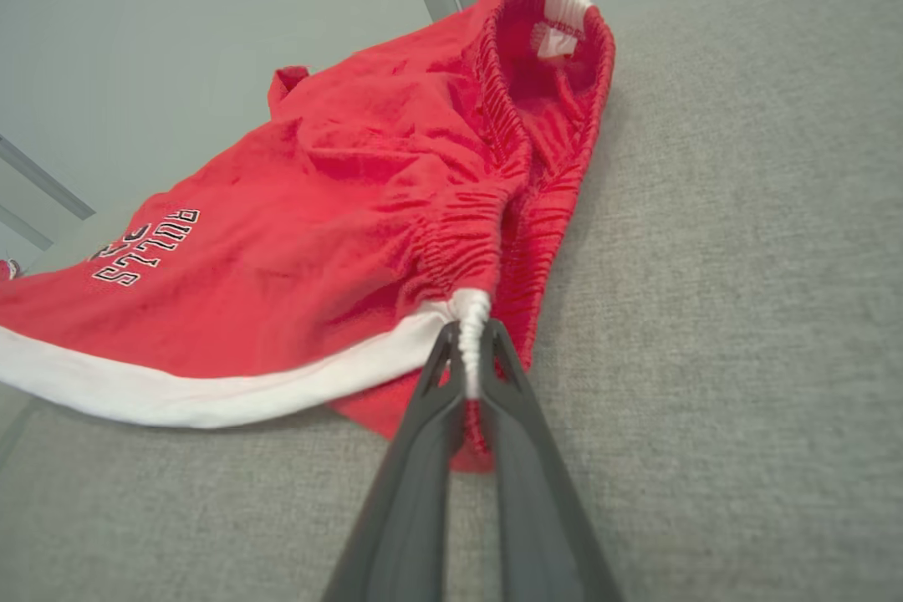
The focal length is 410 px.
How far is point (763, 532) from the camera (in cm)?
7.9
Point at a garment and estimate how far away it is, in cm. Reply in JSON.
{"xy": [366, 227], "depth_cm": 14.0}
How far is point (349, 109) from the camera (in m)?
0.210
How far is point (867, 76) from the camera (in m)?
0.138
